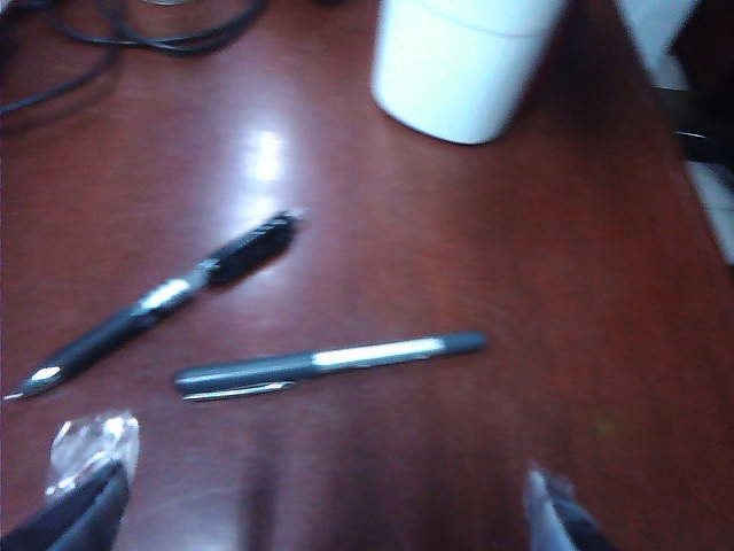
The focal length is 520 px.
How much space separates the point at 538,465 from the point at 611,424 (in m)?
0.042

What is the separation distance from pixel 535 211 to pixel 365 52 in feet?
0.518

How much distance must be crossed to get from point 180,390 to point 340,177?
0.141 m

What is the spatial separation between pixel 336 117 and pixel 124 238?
0.138 meters

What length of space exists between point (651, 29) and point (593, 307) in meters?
1.393

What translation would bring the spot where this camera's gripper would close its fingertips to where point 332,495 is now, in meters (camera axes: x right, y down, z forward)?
(-0.009, 0.050, 0.116)

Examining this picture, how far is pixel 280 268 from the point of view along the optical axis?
260 mm

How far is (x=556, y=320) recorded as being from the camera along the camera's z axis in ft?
0.856

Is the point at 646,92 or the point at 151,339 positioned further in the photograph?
the point at 646,92

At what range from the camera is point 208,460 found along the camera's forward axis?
0.213m

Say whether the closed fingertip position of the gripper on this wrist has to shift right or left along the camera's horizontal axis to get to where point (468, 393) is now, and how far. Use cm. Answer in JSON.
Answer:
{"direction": "right", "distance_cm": 5.1}

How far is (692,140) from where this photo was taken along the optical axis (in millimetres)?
1305

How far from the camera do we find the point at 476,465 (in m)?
0.222

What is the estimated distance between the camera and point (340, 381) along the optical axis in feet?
0.769

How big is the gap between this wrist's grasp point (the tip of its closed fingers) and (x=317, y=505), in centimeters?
12.7

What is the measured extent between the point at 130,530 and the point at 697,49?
1679 mm

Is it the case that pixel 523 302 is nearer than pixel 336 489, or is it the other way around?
pixel 336 489

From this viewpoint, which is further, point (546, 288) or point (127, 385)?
point (546, 288)

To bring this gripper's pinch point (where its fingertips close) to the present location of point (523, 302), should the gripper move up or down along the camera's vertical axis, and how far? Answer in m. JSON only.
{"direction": "up", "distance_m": 0.025}

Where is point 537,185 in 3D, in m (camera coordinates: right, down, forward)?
(0.094, -0.053, 0.304)

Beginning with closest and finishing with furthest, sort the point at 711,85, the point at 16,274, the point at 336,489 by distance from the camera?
the point at 336,489 → the point at 16,274 → the point at 711,85

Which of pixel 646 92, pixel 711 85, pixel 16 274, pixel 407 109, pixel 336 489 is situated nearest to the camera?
pixel 336 489

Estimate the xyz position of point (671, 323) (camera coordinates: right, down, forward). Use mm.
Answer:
(150, 24, 267)

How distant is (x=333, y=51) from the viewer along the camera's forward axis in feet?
1.129

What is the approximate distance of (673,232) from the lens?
297 mm

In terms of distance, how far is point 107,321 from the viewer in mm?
228

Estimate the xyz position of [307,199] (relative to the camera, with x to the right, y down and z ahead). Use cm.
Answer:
(-3.7, -4.2, 28.3)
